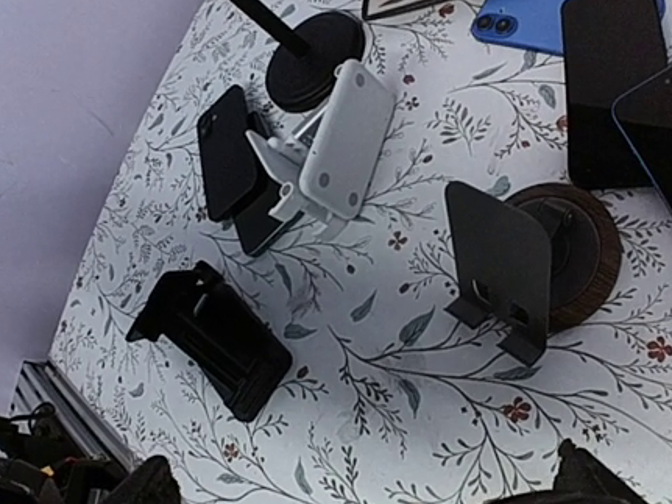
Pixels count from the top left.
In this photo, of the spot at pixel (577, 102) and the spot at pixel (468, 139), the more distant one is the spot at pixel (468, 139).
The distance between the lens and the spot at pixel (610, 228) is 0.279 metres.
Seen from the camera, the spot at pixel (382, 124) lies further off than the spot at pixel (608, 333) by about 0.137 metres.
